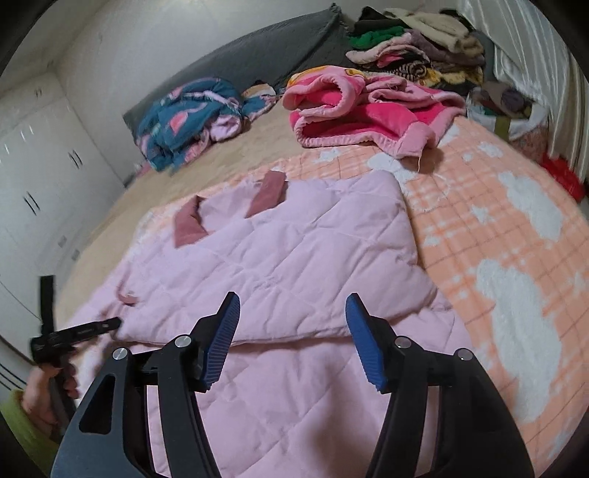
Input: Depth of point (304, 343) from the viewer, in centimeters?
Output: 18.6 centimeters.
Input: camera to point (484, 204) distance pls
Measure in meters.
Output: It's roughly 0.226 meters from the lens.
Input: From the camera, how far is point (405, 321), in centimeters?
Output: I'd say 15.8 centimeters.
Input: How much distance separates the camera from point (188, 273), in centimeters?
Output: 26.3 centimeters, roughly.
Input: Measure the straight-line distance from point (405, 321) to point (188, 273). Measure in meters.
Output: ~0.247 meters
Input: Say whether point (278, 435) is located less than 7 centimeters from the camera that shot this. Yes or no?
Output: No.
